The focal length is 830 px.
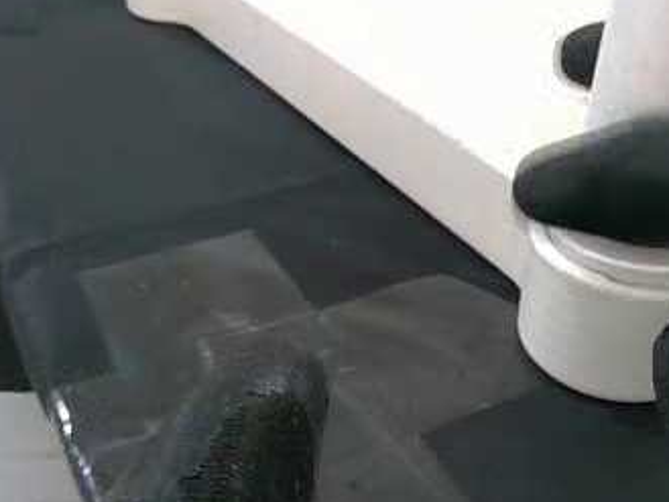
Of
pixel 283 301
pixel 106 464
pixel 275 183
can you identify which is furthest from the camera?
pixel 275 183

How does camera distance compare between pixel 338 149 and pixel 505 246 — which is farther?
pixel 338 149

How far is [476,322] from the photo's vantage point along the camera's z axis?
9.24 inches

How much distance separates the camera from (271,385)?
0.287 feet

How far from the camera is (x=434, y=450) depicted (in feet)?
0.643

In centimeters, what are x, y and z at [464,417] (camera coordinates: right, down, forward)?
(3.2, 4.2, 20.4)

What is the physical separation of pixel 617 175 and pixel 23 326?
169 millimetres

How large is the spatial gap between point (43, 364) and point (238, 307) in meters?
0.053

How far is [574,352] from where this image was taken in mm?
198

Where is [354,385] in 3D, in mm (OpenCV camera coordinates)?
(6, 35, 216)

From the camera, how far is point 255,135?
332 millimetres

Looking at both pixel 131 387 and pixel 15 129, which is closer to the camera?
pixel 131 387

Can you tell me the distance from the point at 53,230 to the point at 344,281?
9.7 centimetres

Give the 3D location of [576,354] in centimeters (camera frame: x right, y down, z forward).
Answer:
(5.9, 2.6, 19.8)

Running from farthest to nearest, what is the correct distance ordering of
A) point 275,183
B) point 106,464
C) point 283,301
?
point 275,183 > point 283,301 > point 106,464

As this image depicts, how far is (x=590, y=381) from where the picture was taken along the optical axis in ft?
0.655

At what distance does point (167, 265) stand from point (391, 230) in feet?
0.233

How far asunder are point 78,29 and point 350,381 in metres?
0.283

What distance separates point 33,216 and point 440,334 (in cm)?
14.3

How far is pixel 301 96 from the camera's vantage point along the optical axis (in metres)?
0.335

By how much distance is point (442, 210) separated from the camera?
0.875 ft

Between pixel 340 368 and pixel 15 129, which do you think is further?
pixel 15 129

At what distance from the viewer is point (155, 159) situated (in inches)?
12.44
